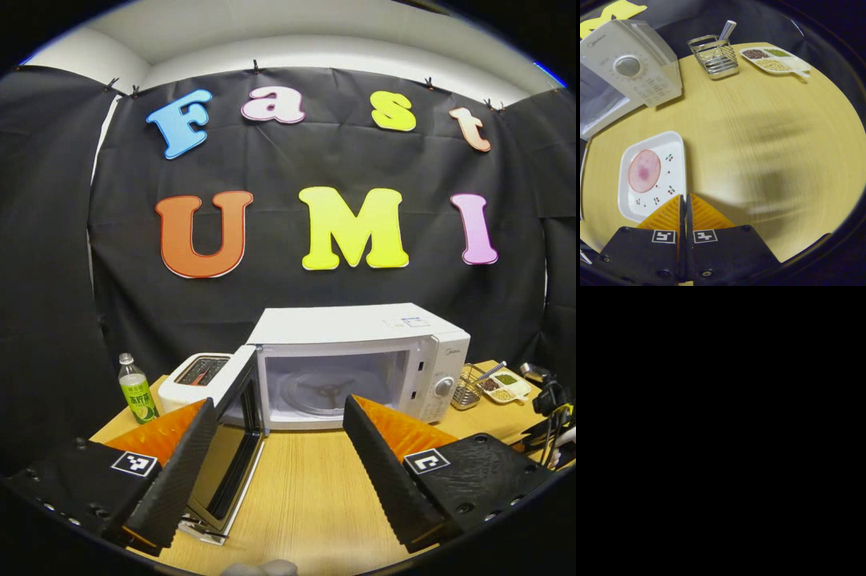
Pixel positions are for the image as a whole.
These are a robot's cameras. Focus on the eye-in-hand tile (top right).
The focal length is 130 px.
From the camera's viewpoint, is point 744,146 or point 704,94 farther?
point 704,94

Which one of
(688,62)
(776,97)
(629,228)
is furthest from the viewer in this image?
(688,62)

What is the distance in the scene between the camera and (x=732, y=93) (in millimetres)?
229

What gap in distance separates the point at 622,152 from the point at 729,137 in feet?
0.768

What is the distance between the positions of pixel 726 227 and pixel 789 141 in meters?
0.151

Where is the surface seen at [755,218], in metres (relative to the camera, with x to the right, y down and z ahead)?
(0.053, 0.108, 0.136)

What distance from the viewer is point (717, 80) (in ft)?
0.835

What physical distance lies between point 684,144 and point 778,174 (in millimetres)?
154

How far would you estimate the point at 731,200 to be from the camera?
153 mm

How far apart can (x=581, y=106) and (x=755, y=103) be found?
559 millimetres

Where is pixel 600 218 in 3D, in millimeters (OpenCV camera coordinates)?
(-280, 225, 145)

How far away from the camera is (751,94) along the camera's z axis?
0.721 feet

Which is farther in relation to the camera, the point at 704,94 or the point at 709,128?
the point at 704,94

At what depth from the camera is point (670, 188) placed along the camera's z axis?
161 mm

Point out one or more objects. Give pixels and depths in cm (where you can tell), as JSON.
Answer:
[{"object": "microwave", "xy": [632, 67], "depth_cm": 13.0}, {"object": "wire rack", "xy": [717, 59]}, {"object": "white square plate", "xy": [664, 179], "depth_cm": 17.0}]

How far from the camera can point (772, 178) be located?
0.156m

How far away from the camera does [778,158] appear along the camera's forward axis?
0.166 m

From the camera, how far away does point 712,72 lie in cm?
24.0
